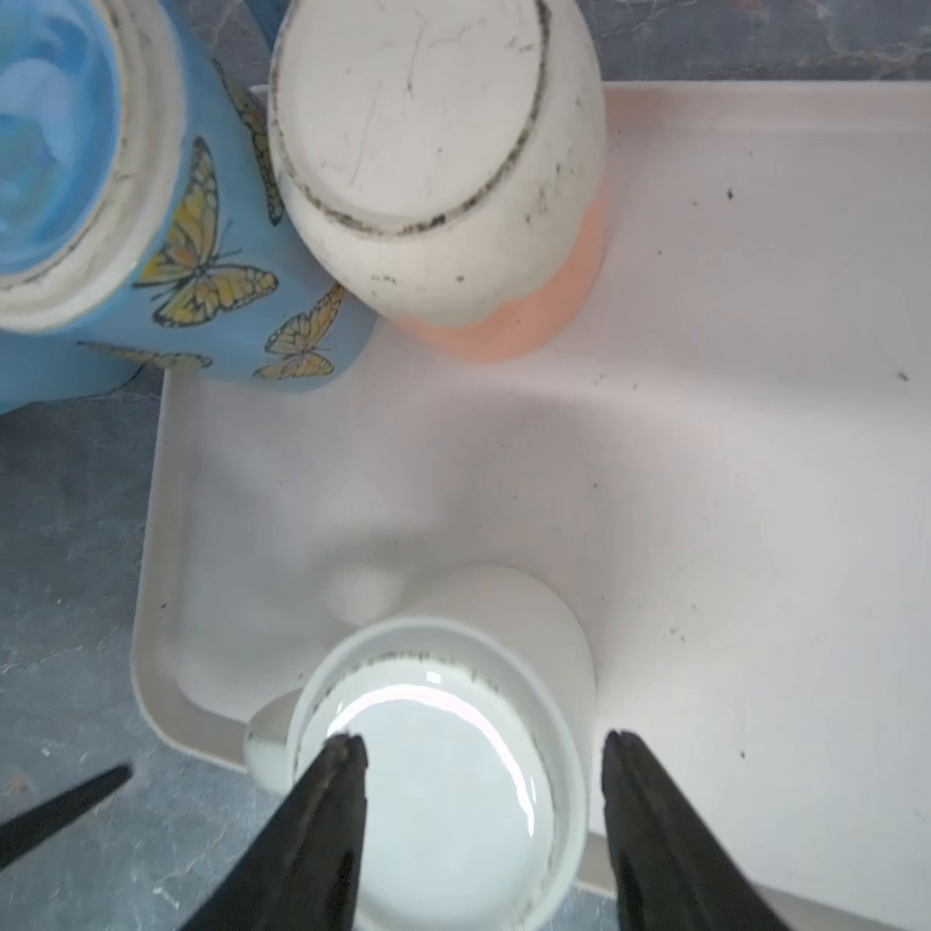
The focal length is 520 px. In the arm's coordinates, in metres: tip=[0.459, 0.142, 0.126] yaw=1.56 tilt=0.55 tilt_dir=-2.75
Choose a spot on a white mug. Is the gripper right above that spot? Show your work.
White mug: at (462, 687)
Where the gripper would land: (507, 695)
Error right in the image: about -0.011 m
Error up in the image: about 0.002 m
Image right, in the arm's axes = (cos(yaw), sin(yaw)) = (cos(1.56), sin(1.56)) = (0.011, 1.000)
Image up, in the arm's axes = (-sin(yaw), cos(yaw)) = (-1.000, 0.011)
Move = error right * image right + error up * image up = -0.011 * (0.011, 1.000) + 0.002 * (-1.000, 0.011) = (-0.002, -0.011) m
Goal = tip + move = (0.459, 0.142) + (-0.002, -0.011) = (0.457, 0.131) m
Distance to move = sqrt((-0.002)^2 + (-0.011)^2) = 0.011 m
Lined up (within 0.02 m)? 0.011 < 0.02, so yes
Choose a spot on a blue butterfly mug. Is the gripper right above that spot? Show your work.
Blue butterfly mug: at (94, 218)
Where the gripper would land: (507, 695)
Error right in the image: about -0.082 m
Error up in the image: about 0.099 m
Image right, in the arm's axes = (cos(yaw), sin(yaw)) = (cos(1.56), sin(1.56)) = (0.011, 1.000)
Image up, in the arm's axes = (-sin(yaw), cos(yaw)) = (-1.000, 0.011)
Move = error right * image right + error up * image up = -0.082 * (0.011, 1.000) + 0.099 * (-1.000, 0.011) = (-0.100, -0.081) m
Goal = tip + move = (0.459, 0.142) + (-0.100, -0.081) = (0.359, 0.061) m
Distance to move = sqrt((-0.100)^2 + (-0.081)^2) = 0.129 m
Lined up (within 0.02 m)? 0.129 >= 0.02, so no
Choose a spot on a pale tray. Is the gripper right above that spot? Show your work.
Pale tray: at (860, 467)
Where the gripper would land: (507, 695)
Error right in the image: about 0.108 m
Error up in the image: about 0.052 m
Image right, in the arm's axes = (cos(yaw), sin(yaw)) = (cos(1.56), sin(1.56)) = (0.011, 1.000)
Image up, in the arm's axes = (-sin(yaw), cos(yaw)) = (-1.000, 0.011)
Move = error right * image right + error up * image up = 0.108 * (0.011, 1.000) + 0.052 * (-1.000, 0.011) = (-0.051, 0.109) m
Goal = tip + move = (0.459, 0.142) + (-0.051, 0.109) = (0.408, 0.251) m
Distance to move = sqrt((-0.051)^2 + 0.109^2) = 0.120 m
Lined up (within 0.02 m)? 0.120 >= 0.02, so no
